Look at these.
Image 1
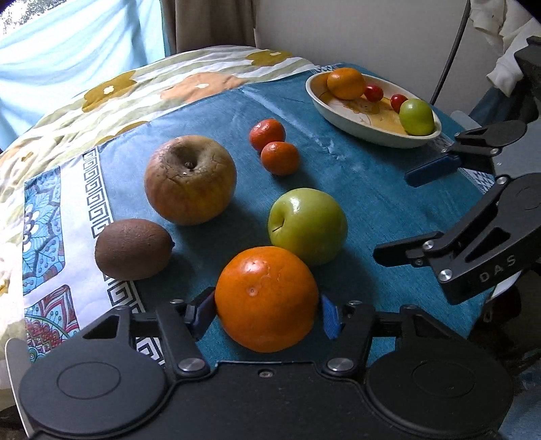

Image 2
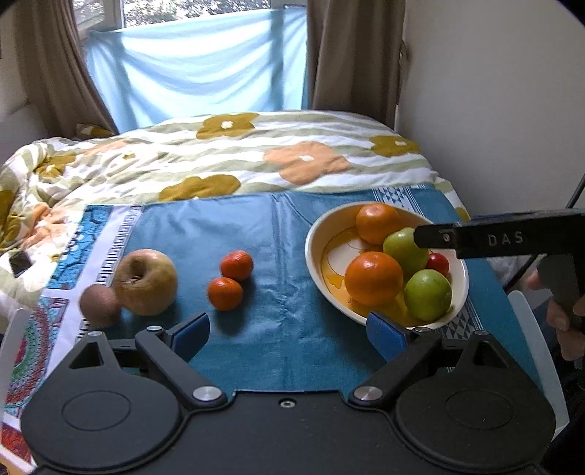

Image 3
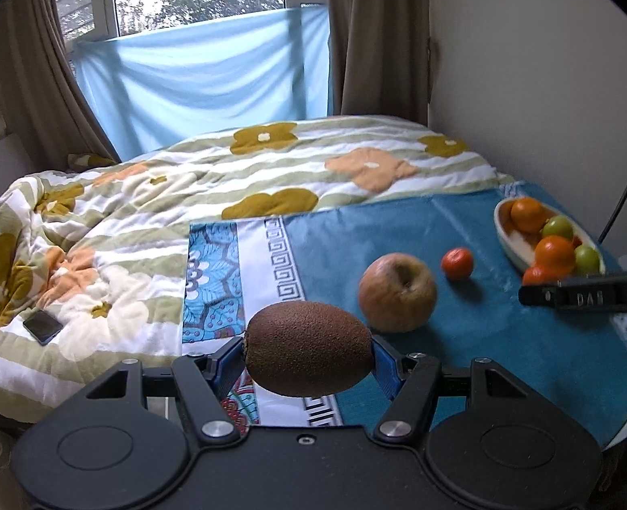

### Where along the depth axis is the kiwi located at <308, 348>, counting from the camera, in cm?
12.0 centimetres.

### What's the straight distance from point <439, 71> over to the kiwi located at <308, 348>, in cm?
163.1 centimetres.

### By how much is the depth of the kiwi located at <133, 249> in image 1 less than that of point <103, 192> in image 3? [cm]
70.3 centimetres.

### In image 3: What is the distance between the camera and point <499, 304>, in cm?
29.0 centimetres.

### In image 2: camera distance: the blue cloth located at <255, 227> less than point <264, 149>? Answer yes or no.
Yes.

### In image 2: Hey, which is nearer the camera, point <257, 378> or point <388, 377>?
Point <388, 377>.

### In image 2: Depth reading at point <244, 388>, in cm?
22.7 centimetres.

